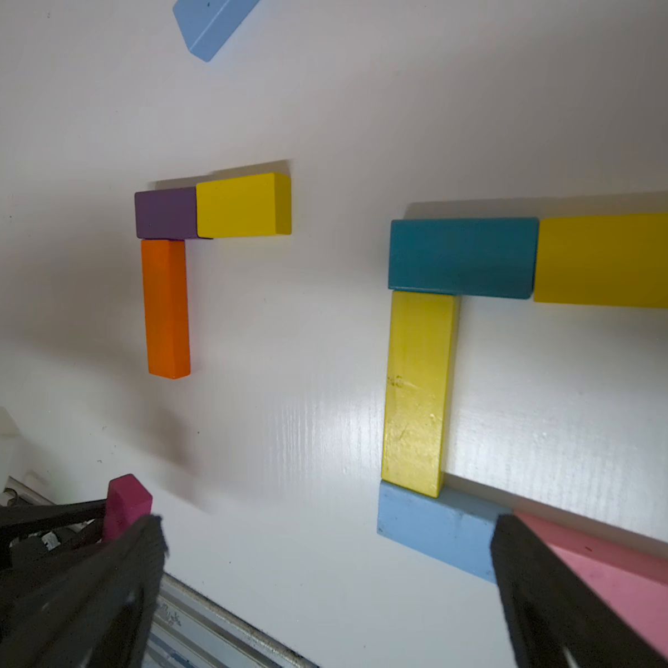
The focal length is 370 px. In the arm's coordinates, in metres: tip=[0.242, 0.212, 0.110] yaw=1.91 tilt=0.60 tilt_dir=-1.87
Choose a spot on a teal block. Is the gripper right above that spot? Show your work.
Teal block: at (457, 256)
Where the gripper would land: (418, 424)
Gap right in the picture ~ 0.014 m
Gap up in the picture ~ 0.072 m
Picture right, in the arm's axes = (cos(yaw), sin(yaw)) = (cos(1.91), sin(1.91)) = (-0.333, 0.943)
Picture up, in the arm's axes = (-sin(yaw), cos(yaw)) = (-0.943, -0.333)
Move = gap right * picture right + gap up * picture up = 0.014 * (-0.333, 0.943) + 0.072 * (-0.943, -0.333) = (-0.073, -0.011) m
Target = tip + move = (0.242, 0.212) + (-0.073, -0.011) = (0.169, 0.201) m
Distance to move = sqrt((-0.073)**2 + (-0.011)**2) = 0.074 m
Lined up (within 0.02 m)? 0.074 >= 0.02, so no
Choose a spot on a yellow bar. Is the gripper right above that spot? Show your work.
Yellow bar: at (423, 314)
Where the gripper would land: (418, 424)
Gap right in the picture ~ 0.000 m
Gap up in the picture ~ 0.048 m
Picture right, in the arm's axes = (cos(yaw), sin(yaw)) = (cos(1.91), sin(1.91)) = (-0.333, 0.943)
Picture up, in the arm's axes = (-sin(yaw), cos(yaw)) = (-0.943, -0.333)
Move = gap right * picture right + gap up * picture up = 0.000 * (-0.333, 0.943) + 0.048 * (-0.943, -0.333) = (-0.045, -0.016) m
Target = tip + move = (0.242, 0.212) + (-0.045, -0.016) = (0.197, 0.196) m
Distance to move = sqrt((-0.045)**2 + (-0.016)**2) = 0.048 m
Lined up (within 0.02 m)? 0.048 >= 0.02, so no
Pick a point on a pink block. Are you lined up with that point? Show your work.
Pink block: at (130, 499)
Where the gripper would land: (418, 424)
Gap right in the picture ~ -0.180 m
Gap up in the picture ~ -0.073 m
Picture right, in the arm's axes = (cos(yaw), sin(yaw)) = (cos(1.91), sin(1.91)) = (-0.333, 0.943)
Picture up, in the arm's axes = (-sin(yaw), cos(yaw)) = (-0.943, -0.333)
Move = gap right * picture right + gap up * picture up = -0.180 * (-0.333, 0.943) + (-0.073) * (-0.943, -0.333) = (0.129, -0.145) m
Target = tip + move = (0.242, 0.212) + (0.129, -0.145) = (0.371, 0.067) m
Distance to move = sqrt(0.129**2 + (-0.145)**2) = 0.194 m
Lined up (within 0.02 m)? 0.194 >= 0.02, so no
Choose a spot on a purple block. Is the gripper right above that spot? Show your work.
Purple block: at (163, 207)
Where the gripper would land: (418, 424)
Gap right in the picture ~ -0.168 m
Gap up in the picture ~ 0.104 m
Picture right, in the arm's axes = (cos(yaw), sin(yaw)) = (cos(1.91), sin(1.91)) = (-0.333, 0.943)
Picture up, in the arm's axes = (-sin(yaw), cos(yaw)) = (-0.943, -0.333)
Move = gap right * picture right + gap up * picture up = -0.168 * (-0.333, 0.943) + 0.104 * (-0.943, -0.333) = (-0.042, -0.193) m
Target = tip + move = (0.242, 0.212) + (-0.042, -0.193) = (0.200, 0.019) m
Distance to move = sqrt((-0.042)**2 + (-0.193)**2) = 0.198 m
Lined up (within 0.02 m)? 0.198 >= 0.02, so no
